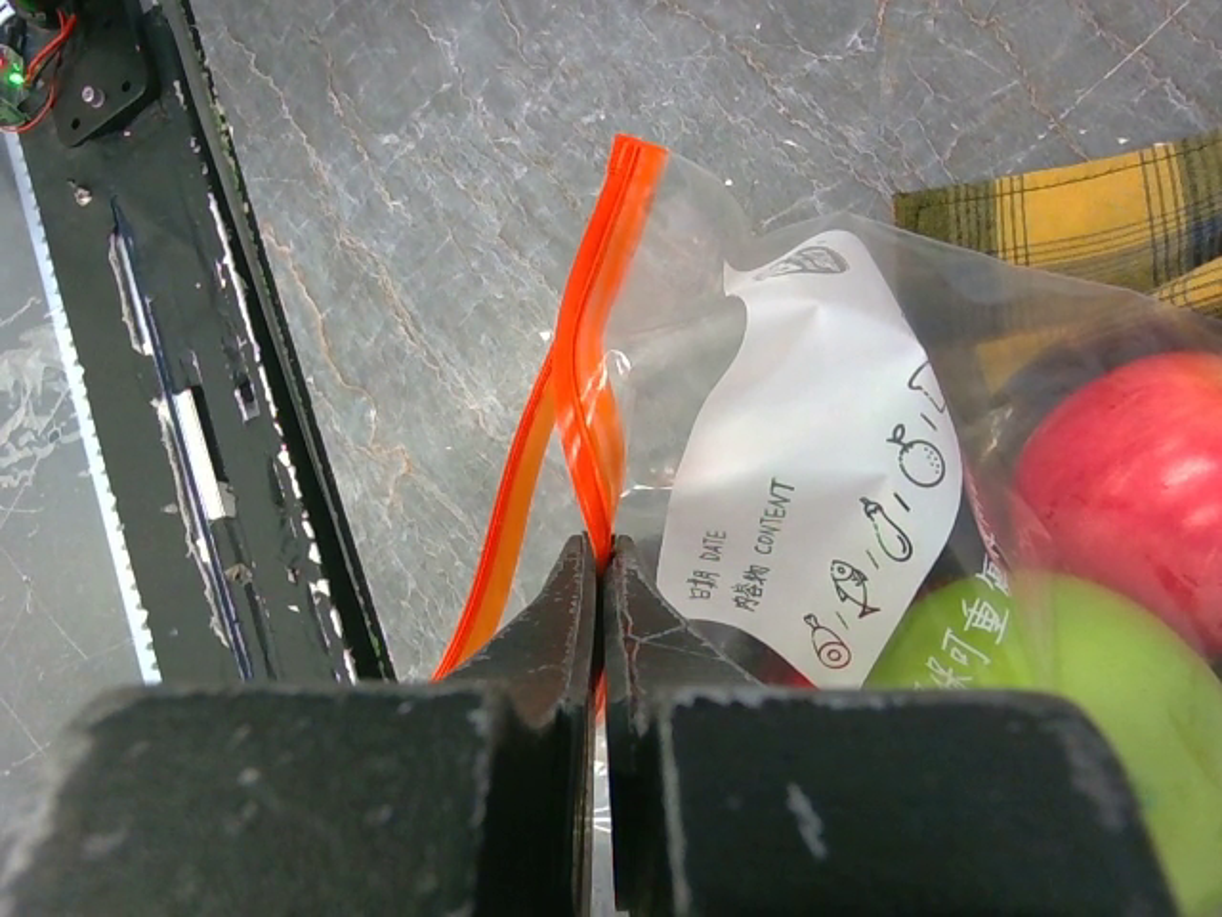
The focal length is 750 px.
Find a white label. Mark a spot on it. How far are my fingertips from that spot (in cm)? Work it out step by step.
Where the fingertips would meet: at (601, 545), depth ≈ 14.9 cm
White label: at (816, 491), depth ≈ 13.4 cm
Forward = object depth − fingertip depth = 13.4 − 14.9 = -1.5 cm
Right of the fingertips ≈ 3.9 cm
Down from the fingertips ≈ -1.1 cm
Straight-line distance = √(forward² + right² + down²) = √((-1.5)² + 3.9² + (-1.1)²) = 4.3 cm
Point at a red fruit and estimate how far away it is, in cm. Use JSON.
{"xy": [1117, 482], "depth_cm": 18.2}
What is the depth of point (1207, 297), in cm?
21.5
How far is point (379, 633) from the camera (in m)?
0.343
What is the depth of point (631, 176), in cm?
16.5
